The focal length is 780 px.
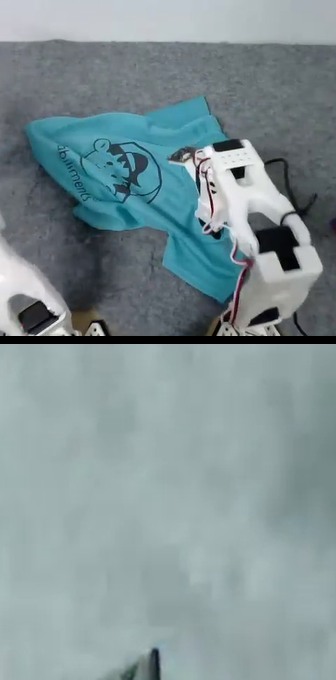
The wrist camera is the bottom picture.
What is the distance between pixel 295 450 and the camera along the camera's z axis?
7.61 inches

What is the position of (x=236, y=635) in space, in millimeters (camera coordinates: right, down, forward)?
(18, 32, 201)

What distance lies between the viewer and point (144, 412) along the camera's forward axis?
7.63 inches

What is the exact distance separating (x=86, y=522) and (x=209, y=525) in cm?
3.1

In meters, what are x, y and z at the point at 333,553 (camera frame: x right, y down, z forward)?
(0.043, 0.011, 0.197)

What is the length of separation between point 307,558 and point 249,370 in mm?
50

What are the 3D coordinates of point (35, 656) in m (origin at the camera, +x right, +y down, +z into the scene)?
(-0.034, 0.038, 0.205)

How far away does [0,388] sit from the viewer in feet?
0.640

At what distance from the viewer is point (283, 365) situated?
0.625 feet

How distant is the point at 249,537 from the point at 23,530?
0.057 m

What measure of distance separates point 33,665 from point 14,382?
0.237ft

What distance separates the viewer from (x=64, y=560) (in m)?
0.200

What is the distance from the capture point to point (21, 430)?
0.196 metres

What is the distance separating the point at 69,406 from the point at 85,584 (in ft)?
0.147

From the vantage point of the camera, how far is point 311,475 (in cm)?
19.4

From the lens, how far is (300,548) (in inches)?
7.76

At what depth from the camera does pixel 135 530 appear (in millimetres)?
198

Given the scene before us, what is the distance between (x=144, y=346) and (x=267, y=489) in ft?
0.152
